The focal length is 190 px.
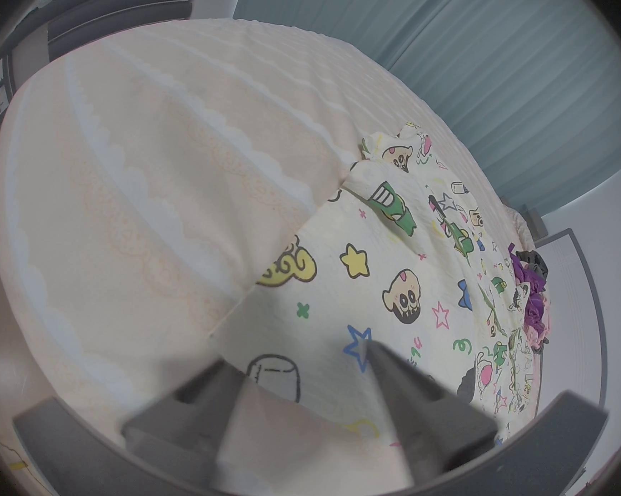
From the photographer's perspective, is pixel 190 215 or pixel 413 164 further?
pixel 413 164

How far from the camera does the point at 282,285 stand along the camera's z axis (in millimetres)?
85

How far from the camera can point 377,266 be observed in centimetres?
11.8

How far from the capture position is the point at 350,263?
0.358 feet

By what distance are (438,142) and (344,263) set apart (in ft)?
1.714

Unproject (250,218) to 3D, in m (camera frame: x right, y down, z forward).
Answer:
(-0.031, -0.016, 0.094)

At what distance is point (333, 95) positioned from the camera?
0.205 m

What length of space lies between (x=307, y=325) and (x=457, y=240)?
0.216 m

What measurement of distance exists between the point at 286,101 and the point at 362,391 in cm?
23.8

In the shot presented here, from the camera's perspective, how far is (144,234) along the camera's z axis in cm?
6.6

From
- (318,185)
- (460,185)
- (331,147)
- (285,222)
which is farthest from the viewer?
(460,185)

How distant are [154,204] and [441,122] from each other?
1.146 meters

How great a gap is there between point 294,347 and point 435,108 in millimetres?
1610

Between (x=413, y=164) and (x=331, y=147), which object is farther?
(x=413, y=164)

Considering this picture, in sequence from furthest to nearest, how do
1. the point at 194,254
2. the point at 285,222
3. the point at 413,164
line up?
the point at 413,164
the point at 285,222
the point at 194,254

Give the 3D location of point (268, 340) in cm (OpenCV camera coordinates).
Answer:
(-1.8, 4.0, 7.3)

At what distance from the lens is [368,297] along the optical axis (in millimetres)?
105

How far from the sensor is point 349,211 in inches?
4.96

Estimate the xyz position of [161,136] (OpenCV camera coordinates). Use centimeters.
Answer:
(-9.3, -7.0, 8.5)

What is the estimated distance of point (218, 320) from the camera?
0.226 ft

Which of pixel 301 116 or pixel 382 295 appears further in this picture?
pixel 301 116

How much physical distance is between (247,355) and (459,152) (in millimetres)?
882

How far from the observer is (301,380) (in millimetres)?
71
